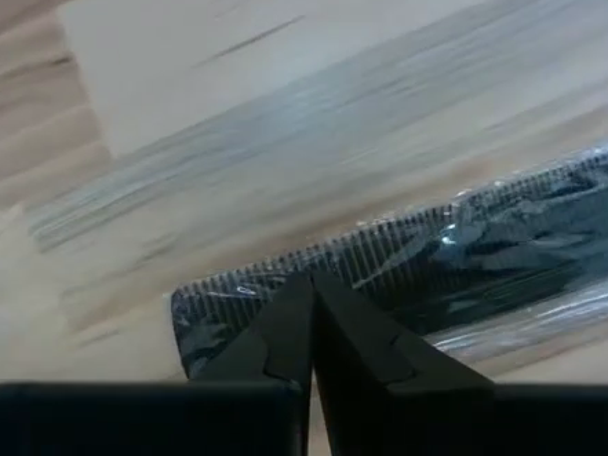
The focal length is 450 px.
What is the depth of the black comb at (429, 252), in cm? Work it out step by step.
Physical size: about 2.9 cm
Opposite edges: (416, 212), (453, 325)
Apparent size = sqrt((453 - 416)^2 + (325 - 212)^2) = 119 px
Distance = focal length * physical size / apparent size = 450 * 2.9 / 119 = 11.0 cm
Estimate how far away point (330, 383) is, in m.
0.09
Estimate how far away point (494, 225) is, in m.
0.11
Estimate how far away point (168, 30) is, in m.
0.12
